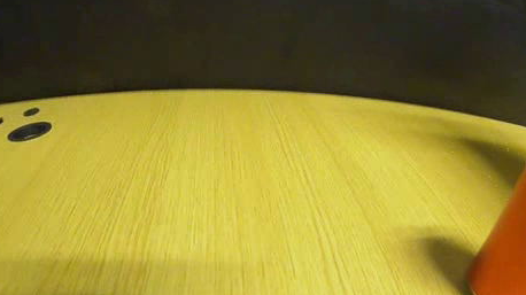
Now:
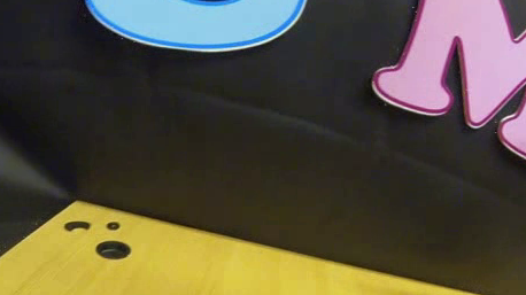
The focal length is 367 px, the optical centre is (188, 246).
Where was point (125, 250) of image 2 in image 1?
[47, 128]
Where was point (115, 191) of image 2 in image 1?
[26, 77]
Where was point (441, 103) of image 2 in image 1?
out of view
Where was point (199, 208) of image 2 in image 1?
[128, 64]
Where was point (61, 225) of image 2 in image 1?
out of view
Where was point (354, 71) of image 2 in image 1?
out of view
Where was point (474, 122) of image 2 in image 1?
out of view
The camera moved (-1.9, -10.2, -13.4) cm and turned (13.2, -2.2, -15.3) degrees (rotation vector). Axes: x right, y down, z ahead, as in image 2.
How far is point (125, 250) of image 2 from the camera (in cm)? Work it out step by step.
Match in image 1: (47, 128)
Lens distortion: too large to triangulate
Depth ≈ 56.9 cm
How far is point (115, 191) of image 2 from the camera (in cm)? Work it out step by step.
Match in image 1: (26, 77)
Lens distortion: too large to triangulate
Depth ≈ 61.7 cm
